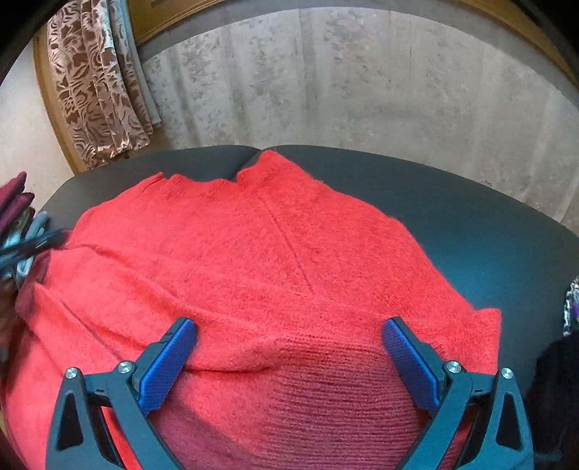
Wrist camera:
What is the depth value of point column 332, row 105?
[A] 0.38 m
[B] 0.72 m
Answer:
[A]
What is the depth value of point column 236, row 411?
[A] 0.03 m
[B] 0.07 m
Answer:
[B]
What is the depth value of point column 227, row 289?
[A] 0.21 m
[B] 0.12 m
[C] 0.36 m
[D] 0.07 m
Answer:
[B]
What is the depth value of point column 301, row 435?
[A] 0.09 m
[B] 0.07 m
[C] 0.05 m
Answer:
[B]
What is the depth value of point column 318, row 352?
[A] 0.09 m
[B] 0.14 m
[C] 0.21 m
[D] 0.32 m
Answer:
[A]
What is the depth value of point column 314, row 116?
[A] 0.41 m
[B] 0.21 m
Answer:
[A]
Depth estimate for point column 202, row 226, please.
[A] 0.32 m
[B] 1.32 m
[C] 0.16 m
[D] 0.65 m
Answer:
[C]
